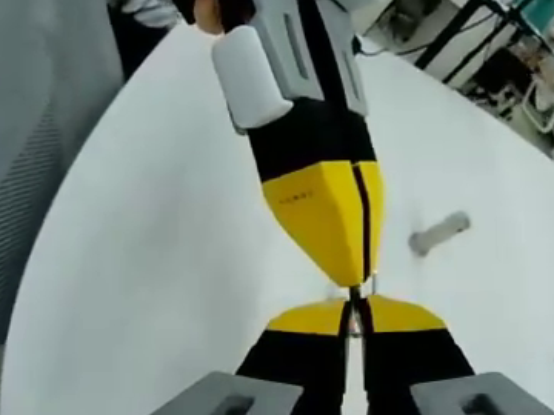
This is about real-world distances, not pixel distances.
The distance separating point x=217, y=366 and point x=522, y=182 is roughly 56.8 cm.
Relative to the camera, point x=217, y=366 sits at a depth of 20.1 cm.
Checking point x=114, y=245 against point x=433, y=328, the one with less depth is point x=433, y=328.
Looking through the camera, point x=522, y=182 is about 46.8 cm away.
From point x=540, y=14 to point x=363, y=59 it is 159.2 cm.
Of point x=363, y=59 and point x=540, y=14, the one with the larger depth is point x=540, y=14.
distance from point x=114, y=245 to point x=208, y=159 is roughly 10.8 cm
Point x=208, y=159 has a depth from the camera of 27.0 cm.
